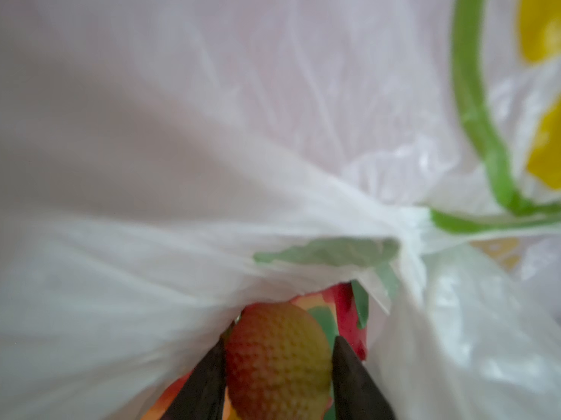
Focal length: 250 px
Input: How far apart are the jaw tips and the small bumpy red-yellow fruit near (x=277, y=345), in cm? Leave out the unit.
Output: 1.5
